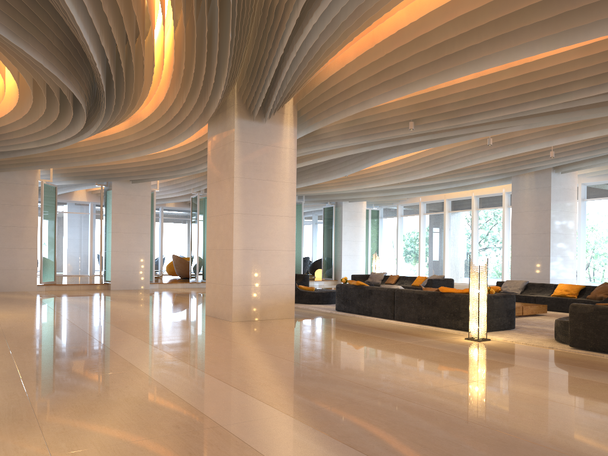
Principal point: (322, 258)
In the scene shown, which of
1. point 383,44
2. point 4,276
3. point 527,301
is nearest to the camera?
point 383,44

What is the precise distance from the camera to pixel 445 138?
10858 millimetres

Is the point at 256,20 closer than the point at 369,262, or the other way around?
the point at 256,20

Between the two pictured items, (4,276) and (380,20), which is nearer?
(380,20)

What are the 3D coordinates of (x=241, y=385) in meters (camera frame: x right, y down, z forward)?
(-0.70, 1.11, 4.60)

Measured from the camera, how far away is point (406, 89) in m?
7.64

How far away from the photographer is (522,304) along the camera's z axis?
10.8m

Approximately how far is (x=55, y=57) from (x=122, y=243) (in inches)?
434

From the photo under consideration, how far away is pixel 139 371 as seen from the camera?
16.7 feet

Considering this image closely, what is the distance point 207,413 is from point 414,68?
5310mm

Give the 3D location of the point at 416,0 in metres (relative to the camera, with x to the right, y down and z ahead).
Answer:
(1.10, -3.02, 6.15)

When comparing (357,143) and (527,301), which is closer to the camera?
(357,143)

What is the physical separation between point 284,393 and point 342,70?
543 cm

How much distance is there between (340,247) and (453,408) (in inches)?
723

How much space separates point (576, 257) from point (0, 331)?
15.3 meters

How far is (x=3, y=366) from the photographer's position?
5.25 metres

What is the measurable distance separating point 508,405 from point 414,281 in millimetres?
11952

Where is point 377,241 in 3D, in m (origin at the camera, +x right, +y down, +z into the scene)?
(2.49, -0.77, 23.83)

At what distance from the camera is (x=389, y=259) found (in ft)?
77.7

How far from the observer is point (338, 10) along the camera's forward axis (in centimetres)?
527

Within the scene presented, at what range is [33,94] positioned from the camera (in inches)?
414

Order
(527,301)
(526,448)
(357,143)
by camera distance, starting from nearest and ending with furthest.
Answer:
(526,448), (357,143), (527,301)

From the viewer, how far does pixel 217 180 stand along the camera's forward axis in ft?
31.8
